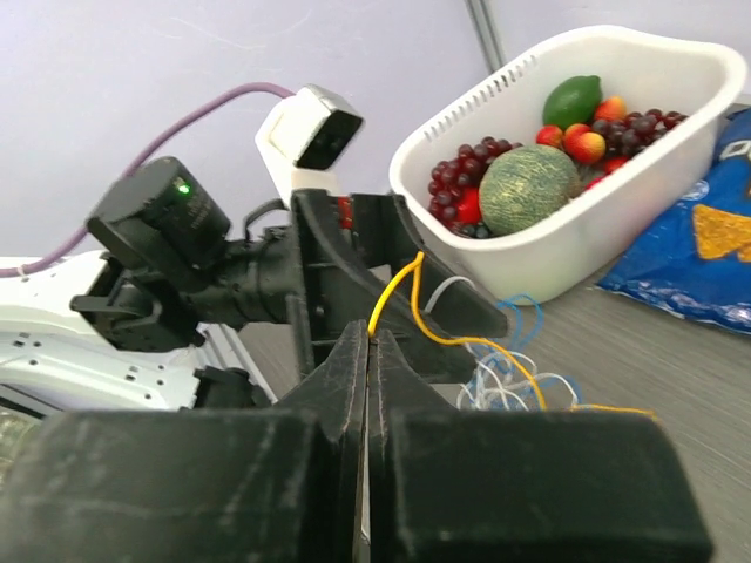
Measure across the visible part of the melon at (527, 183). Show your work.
Physical size ≈ 11.5 cm
Edge pixels: (481, 210), (571, 159)
Apparent size = √((571 - 481)² + (210 - 159)²) = 103 px
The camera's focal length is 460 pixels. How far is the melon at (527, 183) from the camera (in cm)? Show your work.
Distance from the camera = focal length × physical size / apparent size = 460 × 11.5 / 103 = 51.4 cm
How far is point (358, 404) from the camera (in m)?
0.085
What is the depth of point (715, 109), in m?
0.411
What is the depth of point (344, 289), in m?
0.230
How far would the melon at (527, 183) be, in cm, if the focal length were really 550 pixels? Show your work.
Distance from the camera = focal length × physical size / apparent size = 550 × 11.5 / 103 = 61.4 cm
